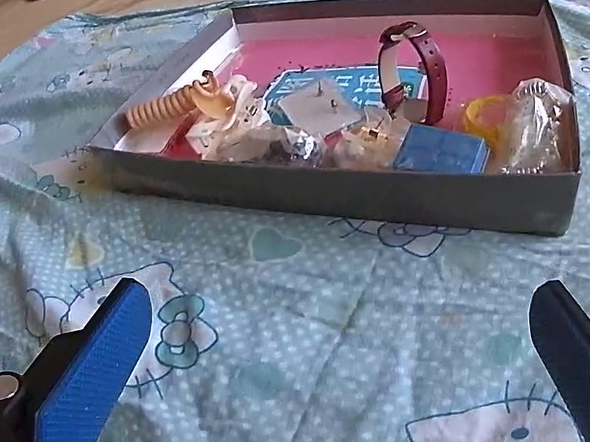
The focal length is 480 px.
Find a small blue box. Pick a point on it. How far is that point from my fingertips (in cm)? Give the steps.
Where the fingertips would meet: pixel (344, 286), depth ≈ 12.9 cm
Small blue box: pixel (429, 149), depth ≈ 24.1 cm
Ahead = object depth − fingertip depth = 24.1 − 12.9 = 11.2 cm
Right of the fingertips ≈ 4.4 cm
Down from the fingertips ≈ -3.8 cm
Straight-line distance = √(ahead² + right² + down²) = √(11.2² + 4.4² + (-3.8)²) = 12.6 cm
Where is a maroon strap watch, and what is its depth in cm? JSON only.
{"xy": [390, 85], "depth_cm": 31.8}
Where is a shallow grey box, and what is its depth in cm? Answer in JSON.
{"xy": [416, 198], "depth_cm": 23.7}
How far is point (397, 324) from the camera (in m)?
0.212
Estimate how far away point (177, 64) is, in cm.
39.2
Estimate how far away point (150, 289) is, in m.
0.249
